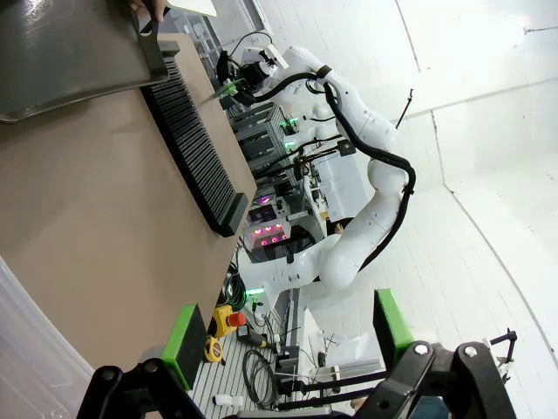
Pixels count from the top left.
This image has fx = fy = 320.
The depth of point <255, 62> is 75.5 cm.
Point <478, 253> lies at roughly 323.4 cm from the camera.
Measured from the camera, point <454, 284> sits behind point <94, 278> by 272.4 cm.
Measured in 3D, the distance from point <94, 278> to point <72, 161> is 16.5 cm.
